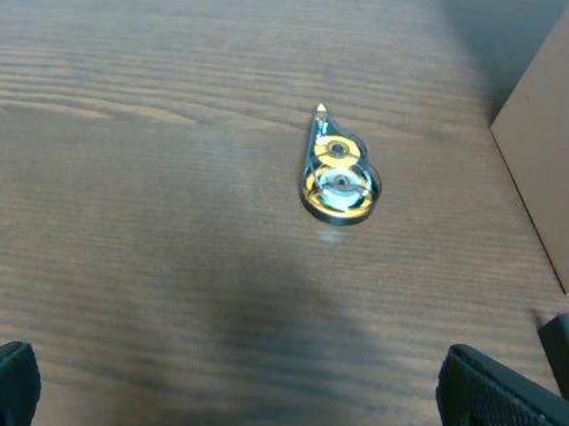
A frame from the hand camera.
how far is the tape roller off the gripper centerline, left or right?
The left/right displacement of the tape roller relative to the tool tip is 0.063 meters right.
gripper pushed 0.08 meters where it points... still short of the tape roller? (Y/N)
Y
